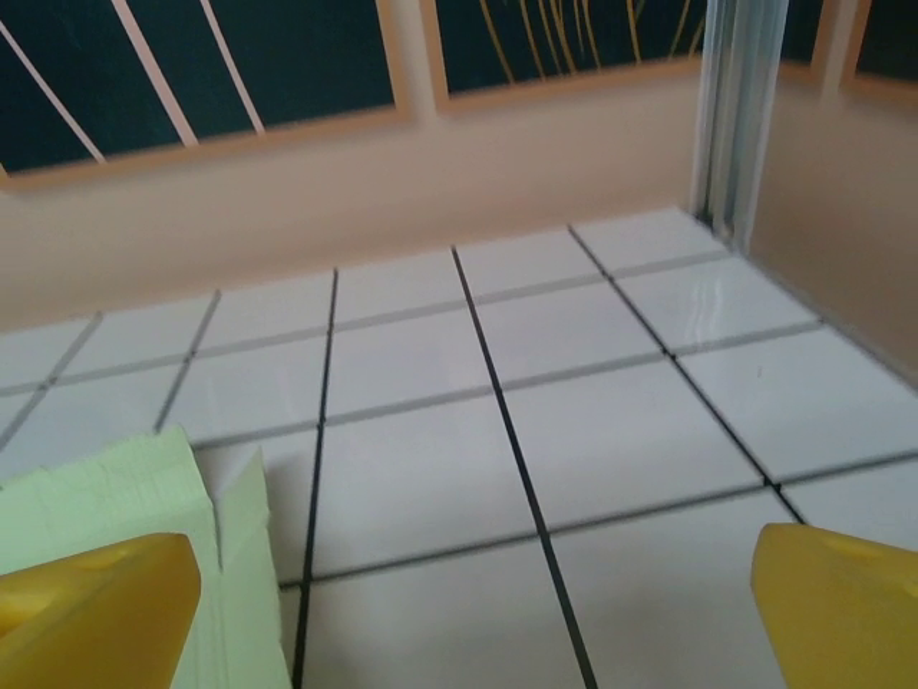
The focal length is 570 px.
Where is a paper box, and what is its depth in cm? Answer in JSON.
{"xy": [131, 503], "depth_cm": 27.0}
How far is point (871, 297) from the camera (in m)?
0.36
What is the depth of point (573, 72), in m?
0.45
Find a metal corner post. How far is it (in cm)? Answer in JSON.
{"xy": [735, 116], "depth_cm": 45.7}
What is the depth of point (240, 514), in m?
0.27
